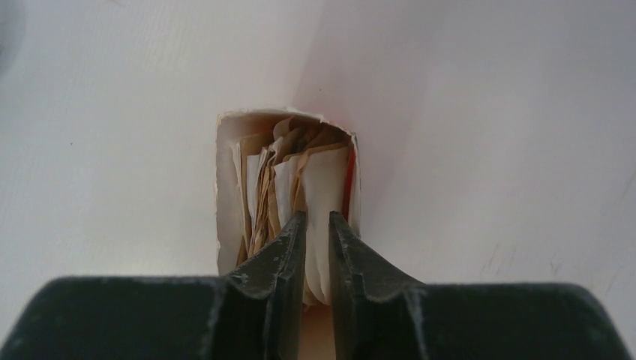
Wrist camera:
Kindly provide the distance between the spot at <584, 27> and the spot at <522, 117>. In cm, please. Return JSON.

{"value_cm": 7.9}

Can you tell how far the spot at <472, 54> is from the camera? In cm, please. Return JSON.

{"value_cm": 24.5}

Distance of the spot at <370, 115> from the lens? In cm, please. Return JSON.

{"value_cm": 25.1}

